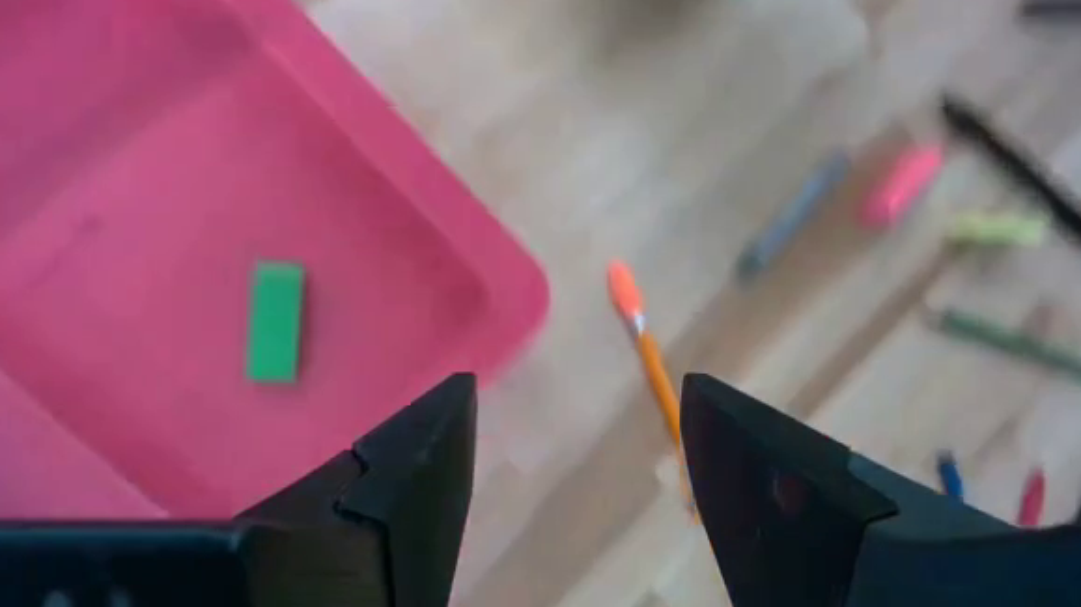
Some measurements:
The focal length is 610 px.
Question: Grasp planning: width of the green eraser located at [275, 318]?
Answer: 2.1 cm

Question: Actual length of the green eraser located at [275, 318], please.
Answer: 5.0 cm

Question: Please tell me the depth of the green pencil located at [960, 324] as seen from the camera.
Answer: 34.2 cm

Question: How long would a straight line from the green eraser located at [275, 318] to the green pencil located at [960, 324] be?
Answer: 36.4 cm

